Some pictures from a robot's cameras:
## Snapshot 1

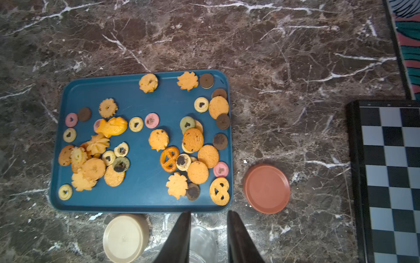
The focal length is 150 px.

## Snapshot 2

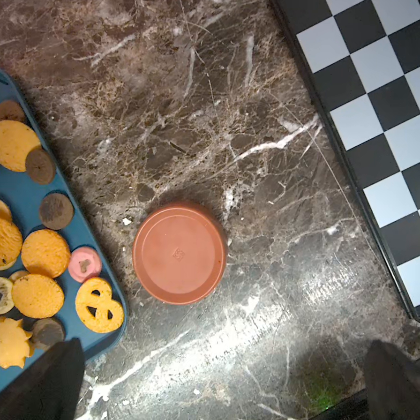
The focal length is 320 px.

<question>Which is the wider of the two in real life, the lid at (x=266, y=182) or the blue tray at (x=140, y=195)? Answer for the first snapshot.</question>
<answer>blue tray</answer>
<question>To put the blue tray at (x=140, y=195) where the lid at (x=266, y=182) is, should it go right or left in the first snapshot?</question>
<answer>right</answer>
